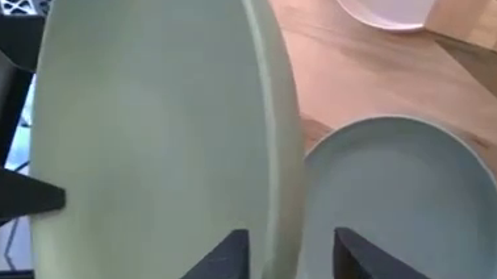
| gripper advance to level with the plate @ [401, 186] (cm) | 21 |
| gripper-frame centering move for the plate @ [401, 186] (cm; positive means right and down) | [+10, +7] |
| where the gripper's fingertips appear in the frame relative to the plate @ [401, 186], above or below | below |
